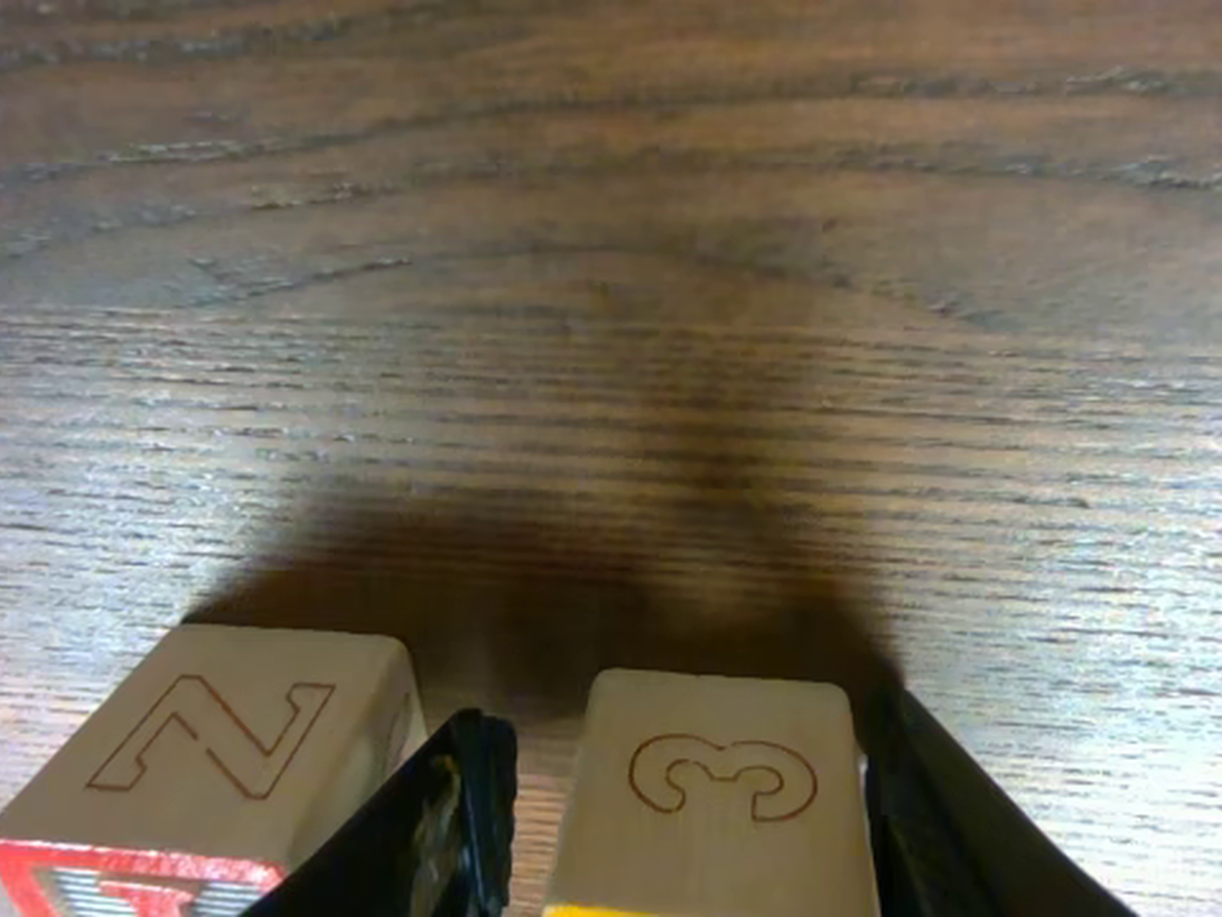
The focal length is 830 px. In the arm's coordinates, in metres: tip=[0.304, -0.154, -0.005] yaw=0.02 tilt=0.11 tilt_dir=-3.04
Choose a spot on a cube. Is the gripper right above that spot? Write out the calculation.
Cube: pixel (719, 816)
Where the gripper would land: (657, 712)
Gap right in the image ≈ 0.008 m
Gap up in the image ≈ 0.009 m, after correcting for the viewing angle (in raw pixels, the point is below the landing spot)
Image right, in the arm's axes = (cos(yaw), sin(yaw)) = (cos(0.02), sin(0.02)) = (1.000, 0.020)
Image up, in the arm's axes = (-sin(yaw), cos(yaw)) = (-0.020, 1.000)
Move = gap right × image right + gap up × image up = 0.008 × (1.000, 0.020) + 0.009 × (-0.020, 1.000) = (0.008, 0.009) m
Target = tip + move = (0.304, -0.154) + (0.008, 0.009) = (0.312, -0.145) m
Distance to move = √(0.008² + 0.009²) = 0.012 m
Lined up (within 0.02 m)? 0.012 < 0.02, so yes
